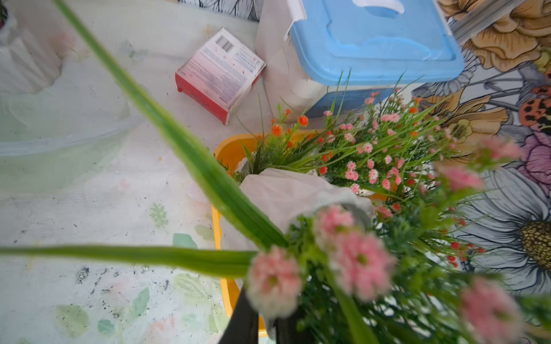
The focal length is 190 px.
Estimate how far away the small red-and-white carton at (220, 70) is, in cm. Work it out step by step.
Real size ≈ 13.4 cm
Endpoints: (198, 102), (241, 43)
Apparent size = sqrt((241 - 198)^2 + (102 - 43)^2) = 73 px
Distance = focal length * real size / apparent size = 190 * 13.4 / 73 = 34.9 cm
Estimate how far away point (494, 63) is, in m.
0.47
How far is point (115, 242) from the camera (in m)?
0.27
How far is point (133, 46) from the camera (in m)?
0.34
